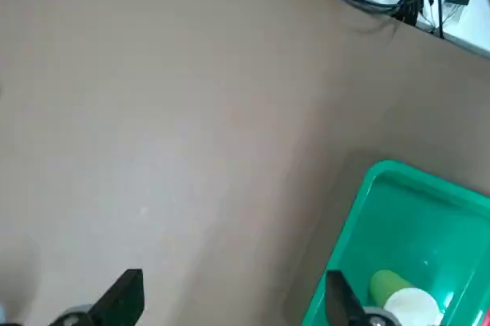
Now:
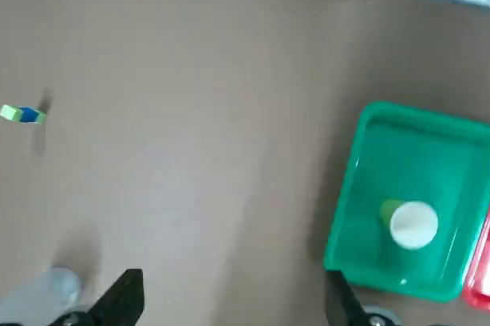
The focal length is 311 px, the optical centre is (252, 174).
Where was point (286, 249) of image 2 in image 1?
[258, 308]
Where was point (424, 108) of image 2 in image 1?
[440, 173]
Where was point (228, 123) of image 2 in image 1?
[212, 155]
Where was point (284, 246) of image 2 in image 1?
[256, 305]
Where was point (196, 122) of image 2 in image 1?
[175, 147]
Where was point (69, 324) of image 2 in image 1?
on the gripper
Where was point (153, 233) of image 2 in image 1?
[105, 269]
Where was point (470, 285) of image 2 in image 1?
out of view
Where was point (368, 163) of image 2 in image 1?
[366, 225]
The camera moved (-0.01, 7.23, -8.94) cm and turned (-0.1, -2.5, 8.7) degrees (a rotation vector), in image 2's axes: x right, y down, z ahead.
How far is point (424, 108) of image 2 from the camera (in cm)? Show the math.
In image 1: (440, 173)
Lens distortion: small
Without the rotation = (440, 173) rotated by (0.1, 2.5, -8.7) degrees = (457, 142)
Parallax in y = 142 - 108 = 34 px
Pixels from centre = 142 - 174 = -32 px
Depth = (focal length * move down - pixels from centre * move ahead) / parallax = (311 * 7.23 - (-32) * (-8.94)) / 34 = (2248.53 - 286.08) / 34 = 1962.45 / 34 = 57.7 cm
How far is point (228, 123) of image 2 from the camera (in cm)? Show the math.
In image 1: (212, 155)
Lens distortion: small
Without the rotation = (212, 155) rotated by (0.1, 2.5, -8.7) degrees = (223, 160)
Parallax in y = 160 - 123 = 37 px
Pixels from centre = 160 - 174 = -14 px
Depth = (focal length * move down - pixels from centre * move ahead) / parallax = (311 * 7.23 - (-14) * (-8.94)) / 37 = (2248.53 - 125.16) / 37 = 2123.37 / 37 = 57.4 cm
